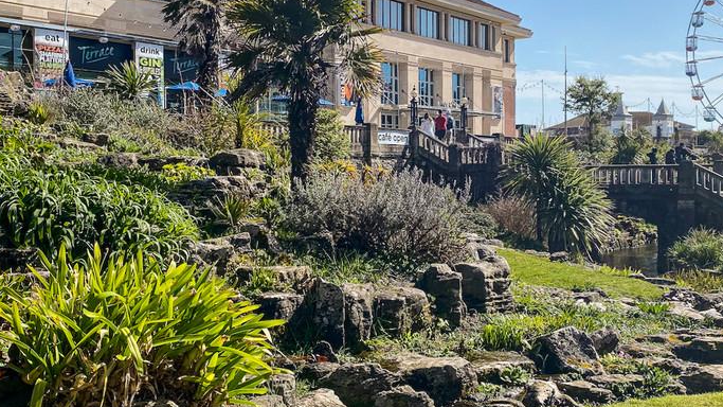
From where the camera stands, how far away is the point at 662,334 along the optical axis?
11.1 meters

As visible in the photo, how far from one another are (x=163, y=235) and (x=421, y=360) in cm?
313

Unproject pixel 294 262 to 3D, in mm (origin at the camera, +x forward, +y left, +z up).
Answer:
(10208, 888, -784)

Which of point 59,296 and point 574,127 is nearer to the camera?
point 59,296

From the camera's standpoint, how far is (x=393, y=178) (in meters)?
13.3

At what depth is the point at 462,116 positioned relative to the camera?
38.0 m

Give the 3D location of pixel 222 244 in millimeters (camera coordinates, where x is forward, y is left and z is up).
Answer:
(9117, 1647, -482)

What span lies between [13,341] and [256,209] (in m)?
7.50

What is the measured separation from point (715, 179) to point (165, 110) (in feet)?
61.2

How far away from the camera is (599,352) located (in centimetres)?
984

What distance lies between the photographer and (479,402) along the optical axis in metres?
7.71

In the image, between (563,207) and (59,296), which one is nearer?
(59,296)

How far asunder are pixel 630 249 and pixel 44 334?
25950 mm

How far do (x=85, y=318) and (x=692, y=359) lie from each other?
811 cm

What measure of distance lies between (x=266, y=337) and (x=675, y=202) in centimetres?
2419

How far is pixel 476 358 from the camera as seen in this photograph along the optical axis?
917 centimetres

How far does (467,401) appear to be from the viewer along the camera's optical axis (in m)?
7.75

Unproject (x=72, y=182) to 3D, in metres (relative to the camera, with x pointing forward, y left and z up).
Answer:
(8.80, 3.29, 0.24)

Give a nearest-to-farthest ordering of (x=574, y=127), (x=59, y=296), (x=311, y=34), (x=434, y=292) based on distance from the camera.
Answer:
(x=59, y=296) < (x=434, y=292) < (x=311, y=34) < (x=574, y=127)

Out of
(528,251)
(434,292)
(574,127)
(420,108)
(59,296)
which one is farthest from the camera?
(574,127)

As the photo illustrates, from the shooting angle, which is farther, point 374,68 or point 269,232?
point 374,68

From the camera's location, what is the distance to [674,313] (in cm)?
1251

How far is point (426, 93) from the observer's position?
155 feet
